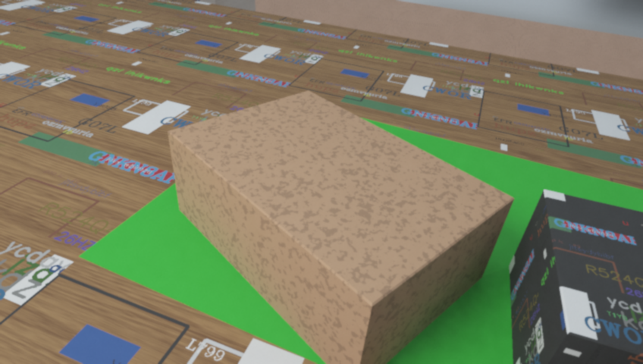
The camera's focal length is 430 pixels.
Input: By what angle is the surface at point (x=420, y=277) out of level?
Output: ~90 deg
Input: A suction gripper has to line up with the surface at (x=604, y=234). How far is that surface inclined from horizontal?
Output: ~0 deg
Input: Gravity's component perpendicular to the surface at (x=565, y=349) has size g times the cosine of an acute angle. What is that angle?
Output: ~90 deg
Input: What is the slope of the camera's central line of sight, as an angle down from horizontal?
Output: ~35 deg
